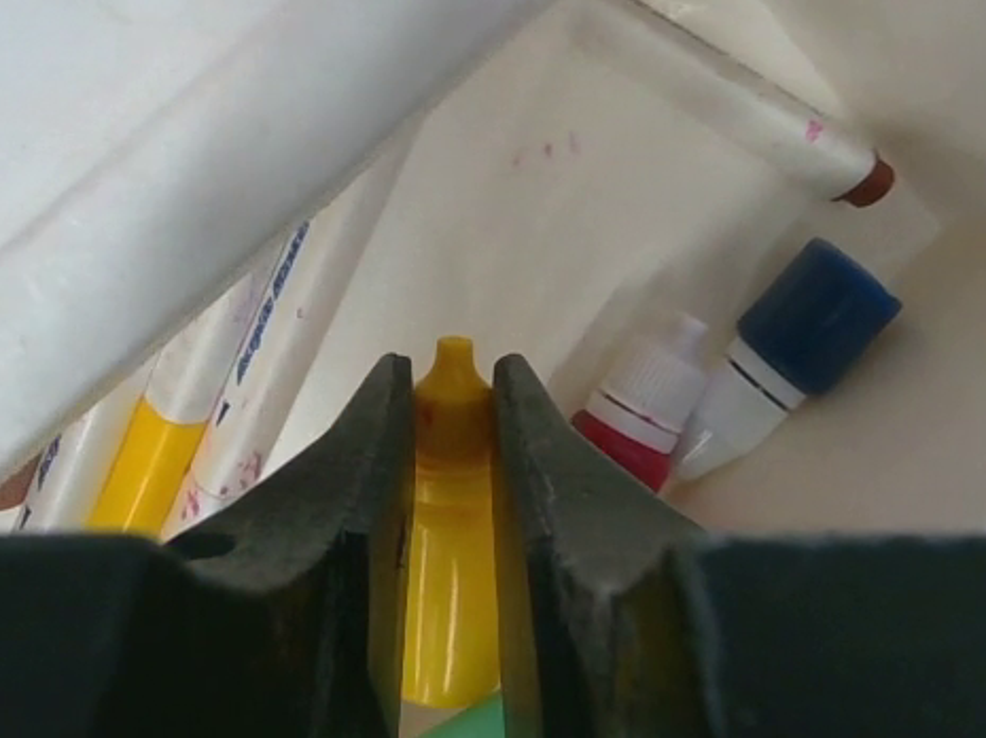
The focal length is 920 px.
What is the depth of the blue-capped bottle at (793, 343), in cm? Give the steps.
Actual size ≈ 5.0 cm
Opposite edges: (676, 474), (862, 268)
Size in pixels = √((862 − 676)² + (474 − 268)²) = 278 px
Distance = focal length × actual size / size in pixels = 920 × 5.0 / 278 = 16.5 cm
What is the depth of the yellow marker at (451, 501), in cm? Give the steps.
Actual size ≈ 6.1 cm
Opposite edges: (451, 338), (451, 705)
Size in pixels = 705 − 338 = 367 px
Distance = focal length × actual size / size in pixels = 920 × 6.1 / 367 = 15.3 cm
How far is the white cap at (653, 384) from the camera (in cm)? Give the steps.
Actual size ≈ 2.4 cm
Opposite edges: (624, 434), (693, 319)
Size in pixels = √((693 − 624)² + (434 − 319)²) = 134 px
Distance = focal length × actual size / size in pixels = 920 × 2.4 / 134 = 16.5 cm
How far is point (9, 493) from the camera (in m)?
0.163
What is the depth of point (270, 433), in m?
0.170
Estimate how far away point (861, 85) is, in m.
0.167
